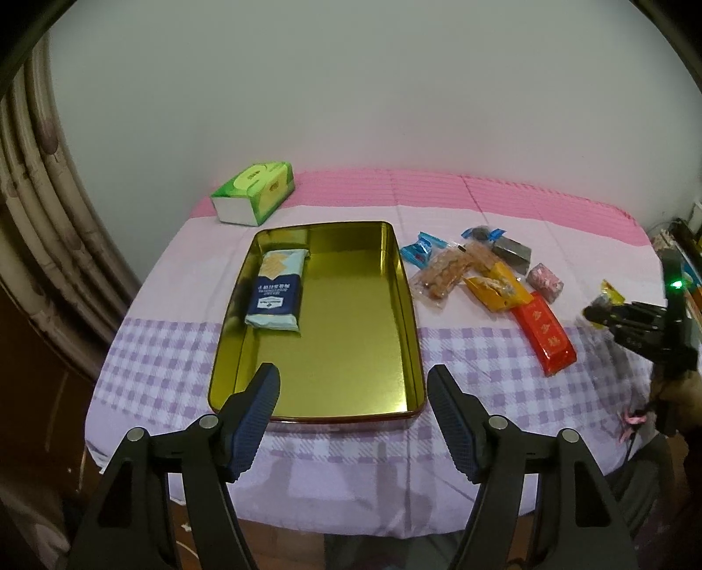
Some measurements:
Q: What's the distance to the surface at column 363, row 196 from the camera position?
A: About 18.2 inches.
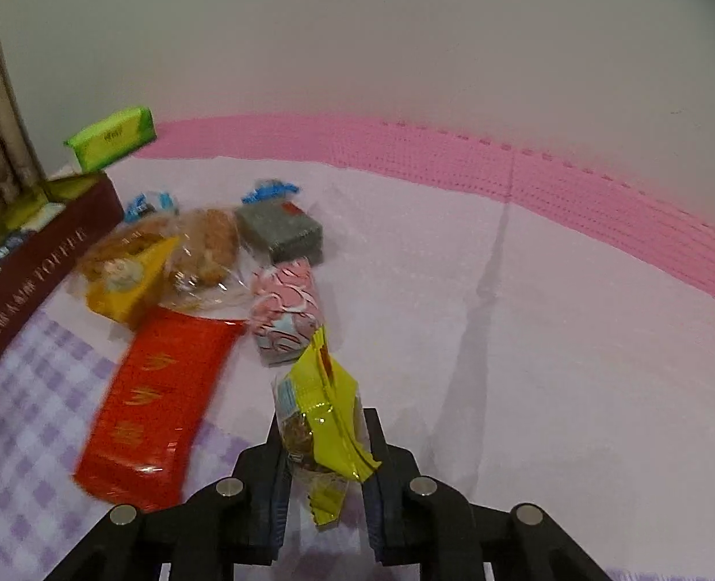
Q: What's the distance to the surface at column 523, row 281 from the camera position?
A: About 8.1 inches.
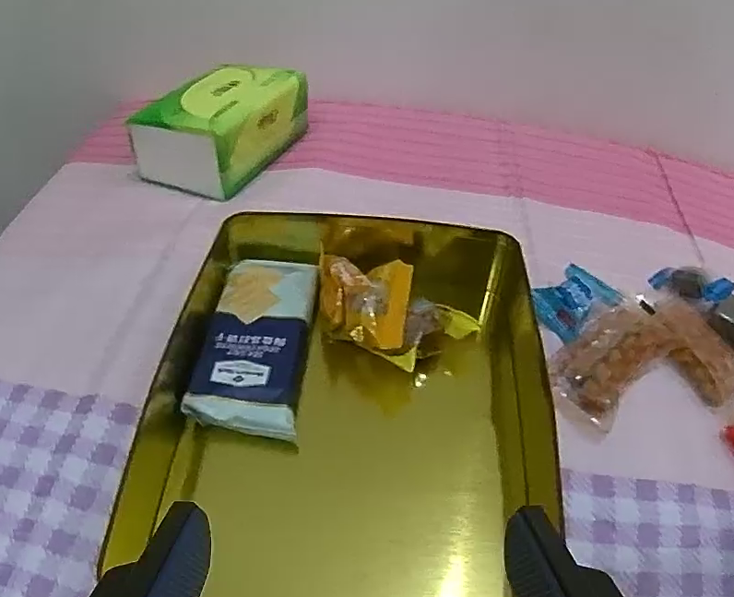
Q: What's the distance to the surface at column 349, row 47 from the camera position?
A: About 20.6 inches.
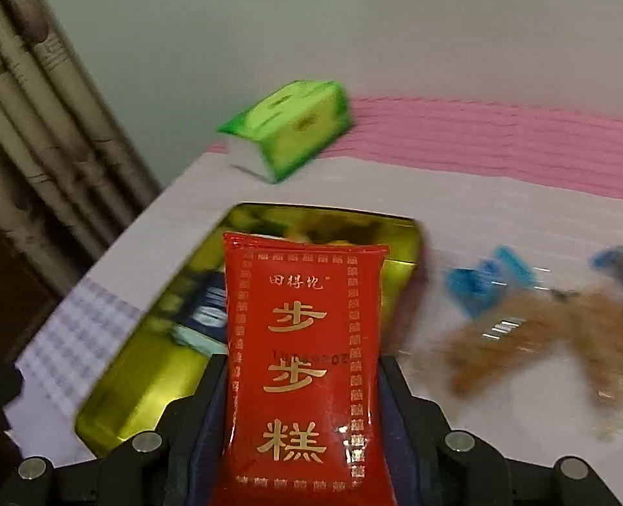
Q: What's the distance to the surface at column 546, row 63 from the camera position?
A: About 13.6 inches.
